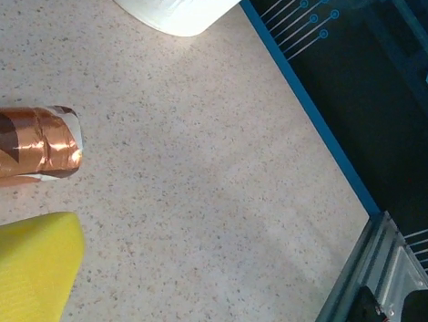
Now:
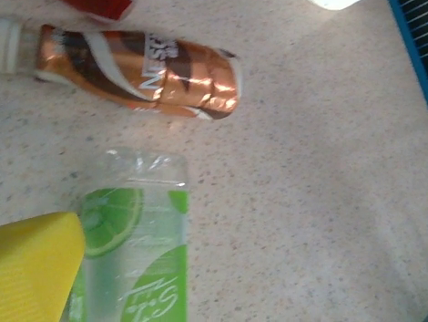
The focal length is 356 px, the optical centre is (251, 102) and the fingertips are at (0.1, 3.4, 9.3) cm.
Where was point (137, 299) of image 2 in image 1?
out of view
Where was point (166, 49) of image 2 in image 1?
out of view
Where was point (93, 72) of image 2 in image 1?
out of view
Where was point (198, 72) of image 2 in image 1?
[25, 138]
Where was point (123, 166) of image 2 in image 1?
out of view
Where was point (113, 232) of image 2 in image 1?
out of view
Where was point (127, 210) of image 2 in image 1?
out of view
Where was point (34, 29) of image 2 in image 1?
out of view
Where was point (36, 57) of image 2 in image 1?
out of view
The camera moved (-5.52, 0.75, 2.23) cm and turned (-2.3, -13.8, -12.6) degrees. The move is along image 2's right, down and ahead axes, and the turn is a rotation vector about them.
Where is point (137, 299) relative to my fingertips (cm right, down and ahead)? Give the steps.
Match in image 1: out of view, so can't triangulate
Depth ≈ 17.8 cm
Right of the camera ≈ -5.8 cm
Down from the camera ≈ 10.0 cm
Offset = (right, down, depth) - fingertips = (-5.8, 10.0, 17.8) - (0.1, 3.4, 9.3) = (-5.9, 6.6, 8.5) cm
Between the fingers? no
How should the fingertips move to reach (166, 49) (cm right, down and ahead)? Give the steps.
Match in image 1: out of view, so can't triangulate
Depth ≈ 23.7 cm
Right of the camera = (x - centre x) · depth / focal length = (166 - 251) · 23.7 / 356 = -5.7 cm
Down from the camera = (y - centre y) · depth / focal length = (49 - 102) · 23.7 / 356 = -3.5 cm
Offset = (right, down, depth) - fingertips = (-5.7, -3.5, 23.7) - (0.1, 3.4, 9.3) = (-5.8, -6.9, 14.4) cm
Between the fingers? no
